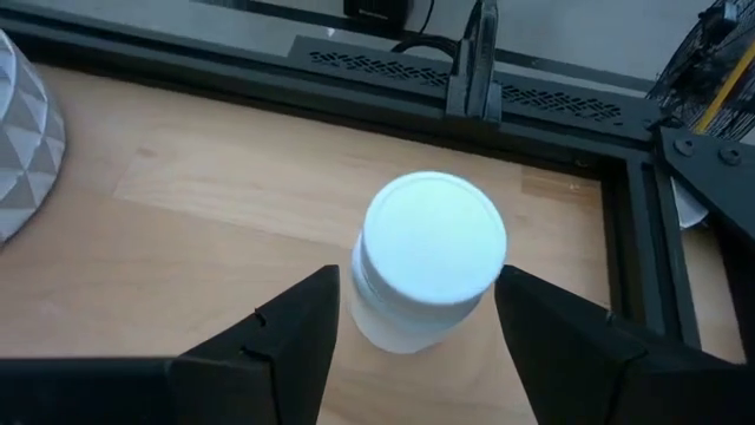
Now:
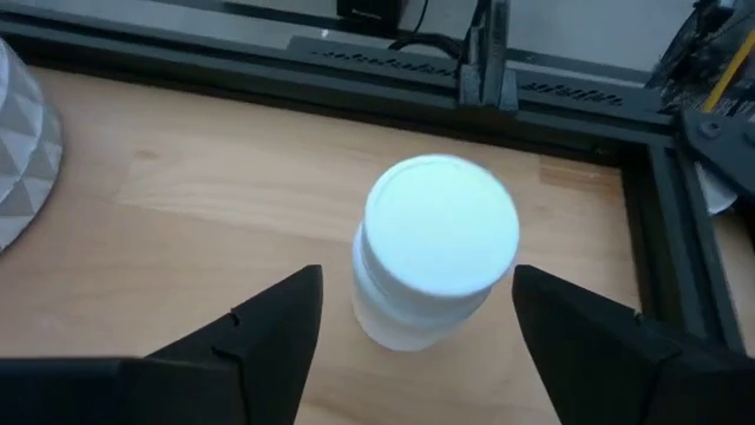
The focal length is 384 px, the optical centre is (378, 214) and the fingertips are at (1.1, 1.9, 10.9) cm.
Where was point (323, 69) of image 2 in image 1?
[319, 76]
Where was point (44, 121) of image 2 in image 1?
[48, 118]
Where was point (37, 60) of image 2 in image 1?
[40, 58]
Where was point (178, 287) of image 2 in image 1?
[174, 283]
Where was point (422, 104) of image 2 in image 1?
[411, 113]
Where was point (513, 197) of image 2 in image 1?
[501, 213]
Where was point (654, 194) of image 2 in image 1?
[628, 207]
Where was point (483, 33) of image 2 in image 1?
[472, 45]
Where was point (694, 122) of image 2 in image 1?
[670, 139]
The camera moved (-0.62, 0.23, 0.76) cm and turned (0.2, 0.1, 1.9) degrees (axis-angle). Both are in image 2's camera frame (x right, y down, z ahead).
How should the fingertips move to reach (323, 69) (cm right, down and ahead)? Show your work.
Same point in image 1: (319, 76)
Lens distortion: small
Without the rotation = (319, 76) rotated by (-0.2, -0.1, -1.9) degrees = (314, 80)
Disparity in y = 80 − 69 = 11 px
Pixels from centre = 80 − 214 = -134 px
Depth = (focal length × move down − pixels from centre × move ahead) ÷ disparity = (384 × 0.23 − (-134) × 0.76) ÷ 11 = (88.32 − (-101.84)) ÷ 11 = 190.16 ÷ 11 = 17.3 cm
Right of the camera = (x − centre x) × depth ÷ focal length = (323 − 378) × 17.3 ÷ 384 = -2.5 cm
Down from the camera = (y − centre y) × depth ÷ focal length = (69 − 214) × 17.3 ÷ 384 = -6.5 cm
Offset = (right, down, depth) − fingertips = (-2.5, -6.5, 17.3) − (1.1, 1.9, 10.9) = (-3.6, -8.4, 6.4) cm
Would closing now pinch that exact spot? no
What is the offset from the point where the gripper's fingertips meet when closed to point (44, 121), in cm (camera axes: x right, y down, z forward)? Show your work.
Same point in image 1: (48, 118)
Lens distortion: small
Without the rotation = (48, 118) rotated by (-0.2, -0.1, -1.9) degrees = (44, 130)
Disparity in y = 130 − 121 = 9 px, too small to triangulate
Depth ≈ 15.6 cm
Right of the camera ≈ -13.8 cm
Down from the camera ≈ -3.8 cm
Offset = (right, down, depth) − fingertips = (-13.8, -3.8, 15.6) − (1.1, 1.9, 10.9) = (-14.9, -5.7, 4.7) cm
Would closing now pinch that exact spot? no
